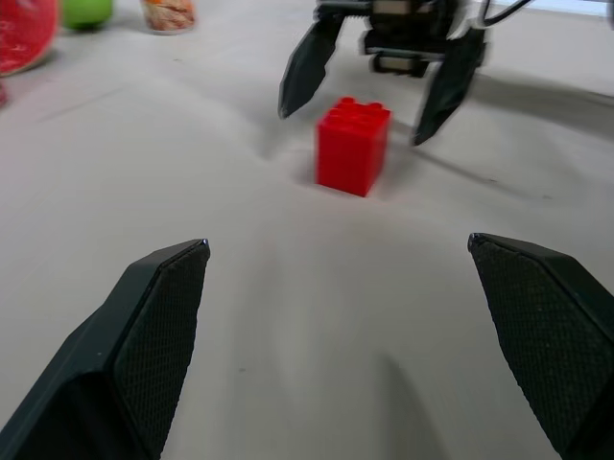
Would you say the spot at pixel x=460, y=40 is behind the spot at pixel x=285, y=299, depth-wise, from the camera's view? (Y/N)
Y
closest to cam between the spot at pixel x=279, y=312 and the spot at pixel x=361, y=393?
the spot at pixel x=361, y=393
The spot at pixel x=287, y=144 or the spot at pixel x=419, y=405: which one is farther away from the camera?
The spot at pixel x=287, y=144 is further away.
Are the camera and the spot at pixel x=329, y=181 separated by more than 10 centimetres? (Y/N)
Y
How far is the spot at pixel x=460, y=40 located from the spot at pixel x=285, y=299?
I'd say 16.0 centimetres.
